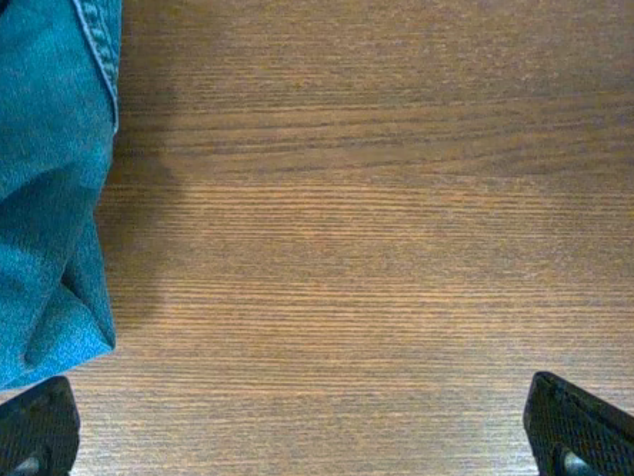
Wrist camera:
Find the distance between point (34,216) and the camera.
Approximately 16.5cm.

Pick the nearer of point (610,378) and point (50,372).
Point (50,372) is in front.

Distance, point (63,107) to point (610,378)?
Approximately 26.6cm.

